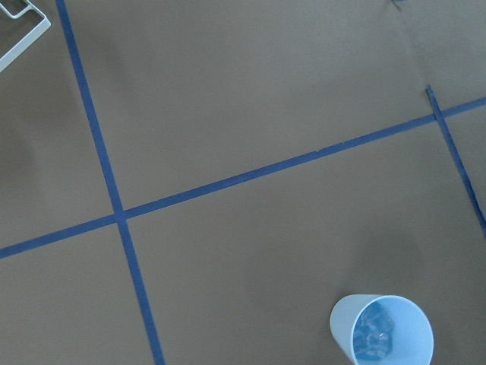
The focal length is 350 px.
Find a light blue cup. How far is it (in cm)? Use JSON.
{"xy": [412, 332], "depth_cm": 33.2}
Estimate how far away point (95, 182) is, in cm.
38.3
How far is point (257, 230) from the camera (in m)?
0.39
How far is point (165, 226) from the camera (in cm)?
38.4
